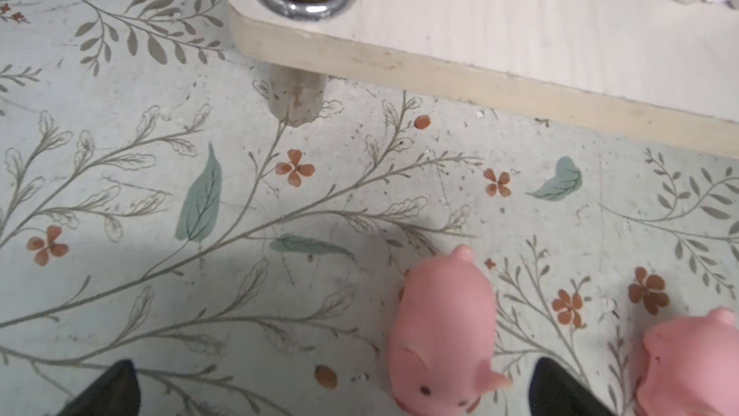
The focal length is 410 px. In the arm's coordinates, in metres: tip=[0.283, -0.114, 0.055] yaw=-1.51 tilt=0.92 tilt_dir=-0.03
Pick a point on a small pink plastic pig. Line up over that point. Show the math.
Small pink plastic pig: at (704, 385)
Where the gripper would land: (313, 378)
Gap right in the image ≈ 0.119 m
Gap up in the image ≈ -0.002 m
Image right, in the arm's axes = (cos(yaw), sin(yaw)) = (cos(-1.51), sin(-1.51)) = (0.061, -0.998)
Image up, in the arm's axes = (-sin(yaw), cos(yaw)) = (0.998, 0.061)
Move = gap right · image right + gap up · image up = 0.119 · (0.061, -0.998) + (-0.002) · (0.998, 0.061) = (0.005, -0.119) m
Goal = tip + move = (0.283, -0.114) + (0.005, -0.119) = (0.288, -0.233) m
Distance to move = √(0.005² + (-0.119)²) = 0.119 m
Lined up before moving (within 0.02 m)? 0.119 ≥ 0.02, so no
